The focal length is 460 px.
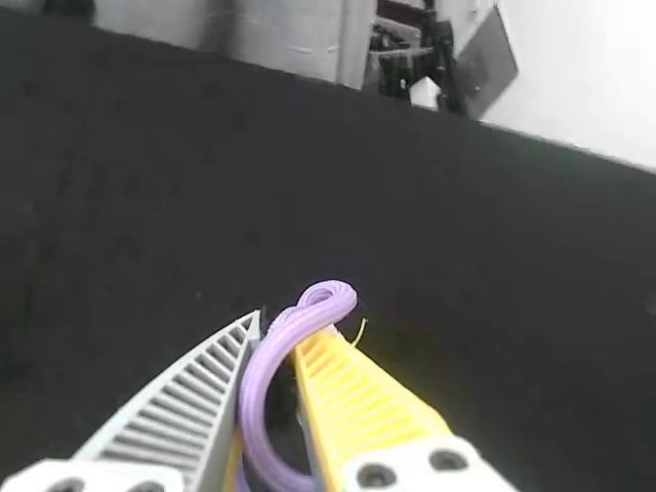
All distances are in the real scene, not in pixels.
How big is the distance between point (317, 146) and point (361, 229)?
0.087m

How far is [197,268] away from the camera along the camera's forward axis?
0.322m

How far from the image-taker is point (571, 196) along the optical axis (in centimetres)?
46.7

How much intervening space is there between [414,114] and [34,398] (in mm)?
390

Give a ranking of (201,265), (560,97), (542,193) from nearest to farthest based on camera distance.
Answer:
(201,265)
(542,193)
(560,97)

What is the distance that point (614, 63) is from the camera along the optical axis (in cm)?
93.6

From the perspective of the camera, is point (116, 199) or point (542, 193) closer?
point (116, 199)

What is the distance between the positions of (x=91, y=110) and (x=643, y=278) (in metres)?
0.509

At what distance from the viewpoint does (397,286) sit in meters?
0.360

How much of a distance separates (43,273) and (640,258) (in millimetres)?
511

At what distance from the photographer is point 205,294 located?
31.4cm

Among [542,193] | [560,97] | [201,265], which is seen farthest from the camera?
[560,97]

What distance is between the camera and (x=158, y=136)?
1.202 feet

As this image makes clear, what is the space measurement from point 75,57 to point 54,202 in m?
0.141

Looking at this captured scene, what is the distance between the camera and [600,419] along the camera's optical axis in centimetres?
35.2

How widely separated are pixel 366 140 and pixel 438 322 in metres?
0.177

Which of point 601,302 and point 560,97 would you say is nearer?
point 601,302

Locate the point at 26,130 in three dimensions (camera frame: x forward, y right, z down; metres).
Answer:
(0.338, -0.210, -0.080)

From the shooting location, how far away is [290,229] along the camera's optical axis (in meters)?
0.358

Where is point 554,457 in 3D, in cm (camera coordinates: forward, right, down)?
(32.7, 16.8, 15.3)

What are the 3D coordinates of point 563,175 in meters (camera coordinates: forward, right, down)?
(0.478, 0.255, -0.066)

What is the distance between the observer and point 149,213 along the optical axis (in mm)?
332
